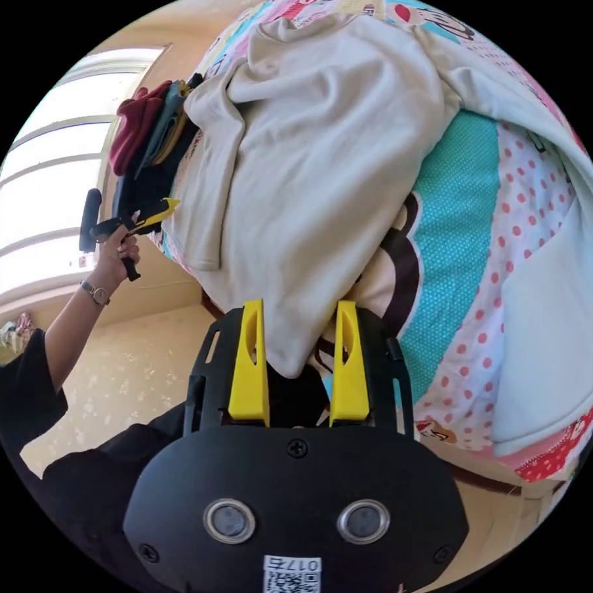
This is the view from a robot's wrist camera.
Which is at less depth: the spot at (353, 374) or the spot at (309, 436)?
the spot at (309, 436)
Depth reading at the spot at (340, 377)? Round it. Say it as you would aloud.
three inches
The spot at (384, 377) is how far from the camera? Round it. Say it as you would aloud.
three inches
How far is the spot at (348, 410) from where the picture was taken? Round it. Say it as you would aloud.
two inches
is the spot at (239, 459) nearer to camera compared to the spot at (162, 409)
yes
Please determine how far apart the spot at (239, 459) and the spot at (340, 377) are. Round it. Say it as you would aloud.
two inches
